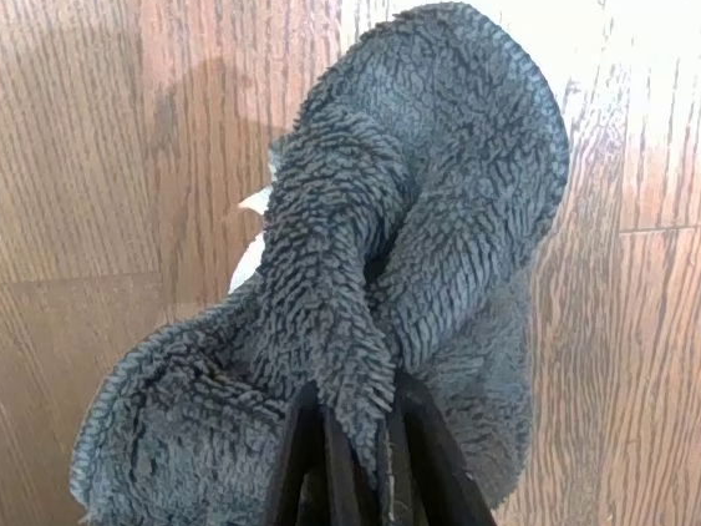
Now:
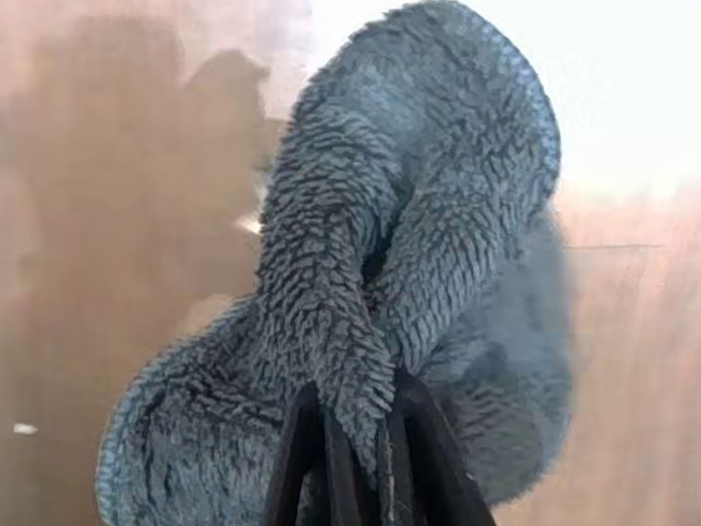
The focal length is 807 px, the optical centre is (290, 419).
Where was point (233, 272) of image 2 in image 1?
hidden
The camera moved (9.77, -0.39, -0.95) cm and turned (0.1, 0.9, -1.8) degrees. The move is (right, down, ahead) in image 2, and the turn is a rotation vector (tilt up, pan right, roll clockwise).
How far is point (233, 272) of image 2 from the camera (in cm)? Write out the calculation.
Same point in image 1: hidden, so can't triangulate
Depth ≈ 46.1 cm
